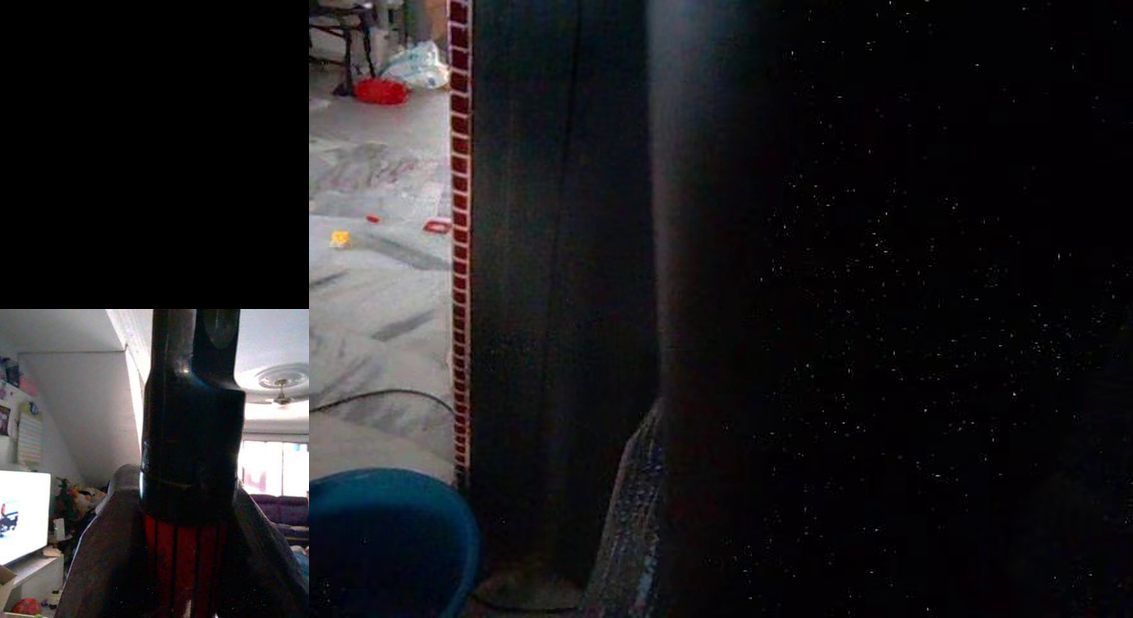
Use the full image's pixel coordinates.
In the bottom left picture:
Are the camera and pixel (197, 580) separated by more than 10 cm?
No
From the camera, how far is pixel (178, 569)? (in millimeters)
61 mm
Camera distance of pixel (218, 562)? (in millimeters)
60 mm
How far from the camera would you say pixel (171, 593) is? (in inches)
2.5 in
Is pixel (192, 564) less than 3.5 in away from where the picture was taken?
Yes
